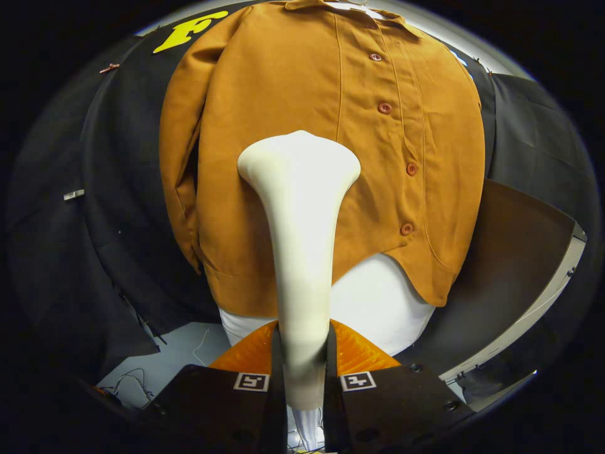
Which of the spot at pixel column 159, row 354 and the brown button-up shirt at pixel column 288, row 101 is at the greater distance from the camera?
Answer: The spot at pixel column 159, row 354.
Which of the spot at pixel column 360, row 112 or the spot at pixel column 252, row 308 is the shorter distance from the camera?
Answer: The spot at pixel column 360, row 112.
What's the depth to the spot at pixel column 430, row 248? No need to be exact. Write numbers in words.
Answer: Two hundred twenty-two millimetres.
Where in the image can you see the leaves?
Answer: Can't see any leaves.
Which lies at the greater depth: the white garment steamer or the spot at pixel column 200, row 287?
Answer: The spot at pixel column 200, row 287.
